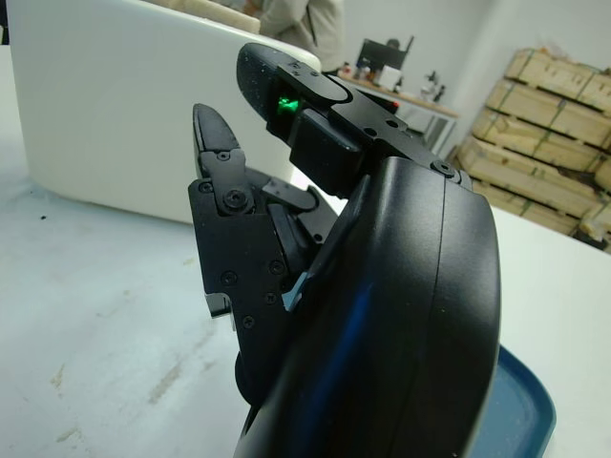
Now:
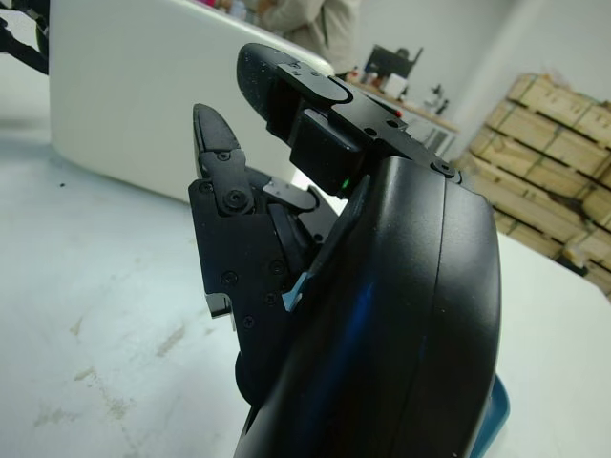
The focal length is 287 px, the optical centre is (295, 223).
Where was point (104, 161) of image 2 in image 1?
[85, 187]
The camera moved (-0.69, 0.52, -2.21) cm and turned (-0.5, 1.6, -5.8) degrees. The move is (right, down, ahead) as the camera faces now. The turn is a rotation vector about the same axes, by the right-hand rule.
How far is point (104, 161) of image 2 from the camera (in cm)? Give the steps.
In image 1: (85, 187)
Lens distortion: small
Corrected for the turn = (85, 187) rotated by (0.5, -1.6, 5.8) degrees = (77, 162)
Shift in x = 77 - 104 = -27 px
Pixels from centre = 77 - 295 = -218 px
Depth = (focal length · move right - pixels from centre · move ahead) / shift = (287 · (-0.69) - (-218) · (-2.21)) / (-27) = (-198.03 - 481.78) / (-27) = -679.81 / (-27) = 25.2 cm
